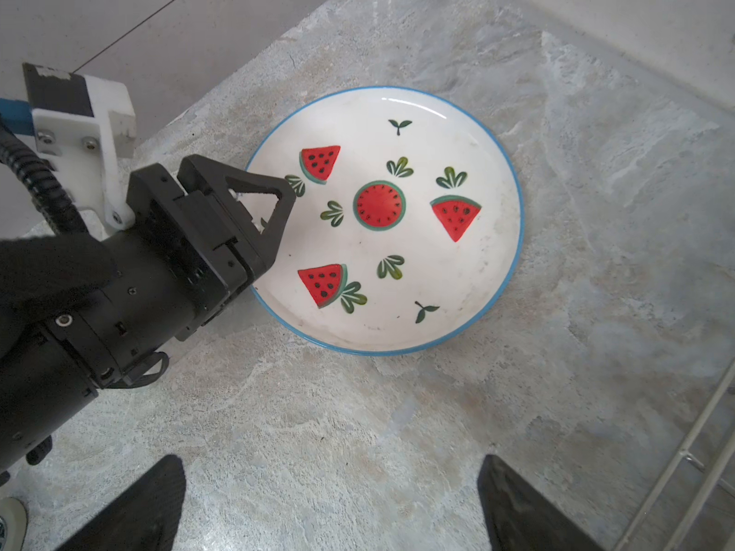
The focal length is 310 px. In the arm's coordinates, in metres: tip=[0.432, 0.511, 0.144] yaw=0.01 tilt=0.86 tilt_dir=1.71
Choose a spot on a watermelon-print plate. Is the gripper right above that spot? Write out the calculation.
Watermelon-print plate: at (398, 253)
Where the gripper would land: (345, 451)
Error right in the image ≈ 0.043 m
Error up in the image ≈ 0.120 m
Image right, in the arm's axes = (cos(yaw), sin(yaw)) = (cos(0.01), sin(0.01)) = (1.000, 0.010)
Image up, in the arm's axes = (-sin(yaw), cos(yaw)) = (-0.010, 1.000)
Move = error right * image right + error up * image up = 0.043 * (1.000, 0.010) + 0.120 * (-0.010, 1.000) = (0.042, 0.120) m
New position = tip + move = (0.432, 0.511) + (0.042, 0.120) = (0.474, 0.631) m
Length of the move = sqrt(0.042^2 + 0.120^2) = 0.127 m
Lined up (within 0.02 m)? 0.127 >= 0.02, so no
